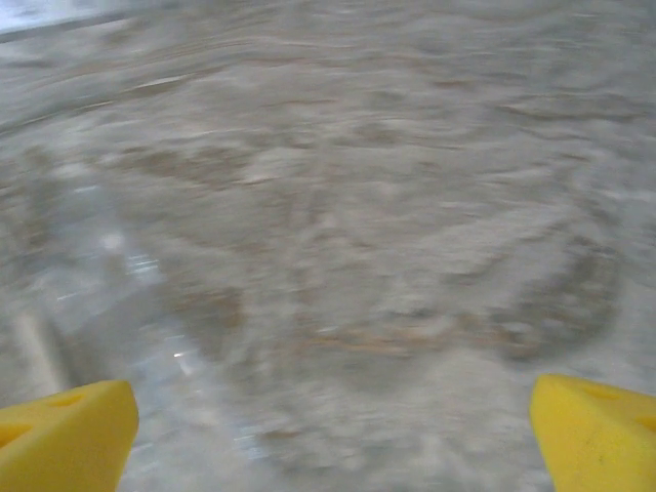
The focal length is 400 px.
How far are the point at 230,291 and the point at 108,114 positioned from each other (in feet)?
0.732

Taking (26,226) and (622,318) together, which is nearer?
(622,318)

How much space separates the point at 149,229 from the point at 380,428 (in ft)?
0.725

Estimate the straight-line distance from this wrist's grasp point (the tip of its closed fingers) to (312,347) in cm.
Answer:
16.7

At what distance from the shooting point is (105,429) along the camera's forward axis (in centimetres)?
8.3

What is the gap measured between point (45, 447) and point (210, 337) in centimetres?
20.4

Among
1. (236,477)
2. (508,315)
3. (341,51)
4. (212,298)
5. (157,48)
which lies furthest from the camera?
(157,48)

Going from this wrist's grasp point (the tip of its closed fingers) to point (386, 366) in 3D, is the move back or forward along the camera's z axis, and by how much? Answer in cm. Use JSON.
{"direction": "forward", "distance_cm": 15.5}

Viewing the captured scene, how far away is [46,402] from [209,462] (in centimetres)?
18.1

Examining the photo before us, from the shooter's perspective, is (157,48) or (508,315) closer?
(508,315)

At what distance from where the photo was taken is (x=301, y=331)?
263 millimetres

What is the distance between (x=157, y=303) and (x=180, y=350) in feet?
0.130

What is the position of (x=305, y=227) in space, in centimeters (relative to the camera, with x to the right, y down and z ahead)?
(-1.7, -1.4, 29.6)

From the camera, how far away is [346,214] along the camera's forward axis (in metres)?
0.297

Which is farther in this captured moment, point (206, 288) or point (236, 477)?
point (206, 288)

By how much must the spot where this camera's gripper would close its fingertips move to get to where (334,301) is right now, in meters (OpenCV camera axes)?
(0.002, 0.002, 0.176)

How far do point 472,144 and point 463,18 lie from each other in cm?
15.0

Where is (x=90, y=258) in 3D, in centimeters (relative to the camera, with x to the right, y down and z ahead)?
(-18.1, 0.9, 30.2)

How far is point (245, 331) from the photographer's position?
0.266 meters

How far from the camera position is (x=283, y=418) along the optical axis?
0.788ft

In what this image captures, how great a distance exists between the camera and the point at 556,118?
31.7cm

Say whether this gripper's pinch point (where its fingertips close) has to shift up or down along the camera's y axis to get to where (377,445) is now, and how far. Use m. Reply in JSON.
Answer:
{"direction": "down", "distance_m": 0.079}

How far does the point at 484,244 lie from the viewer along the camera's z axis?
27.7cm

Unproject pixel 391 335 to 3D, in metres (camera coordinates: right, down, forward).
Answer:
(0.039, 0.057, 0.256)

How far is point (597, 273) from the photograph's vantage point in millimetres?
260

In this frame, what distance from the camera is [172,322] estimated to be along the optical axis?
0.274 metres

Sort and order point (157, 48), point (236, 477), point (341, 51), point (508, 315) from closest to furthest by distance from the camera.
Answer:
1. point (236, 477)
2. point (508, 315)
3. point (341, 51)
4. point (157, 48)
